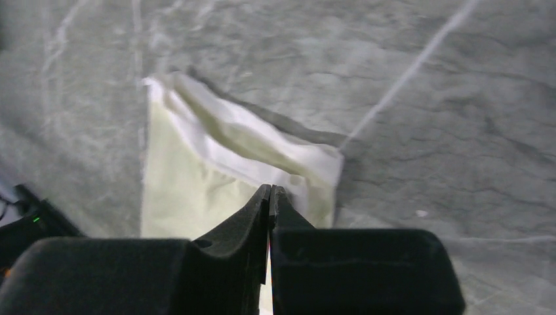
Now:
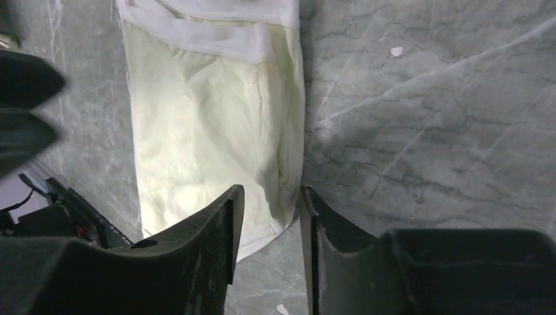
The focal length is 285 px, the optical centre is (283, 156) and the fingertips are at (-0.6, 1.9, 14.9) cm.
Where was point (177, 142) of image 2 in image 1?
[190, 217]
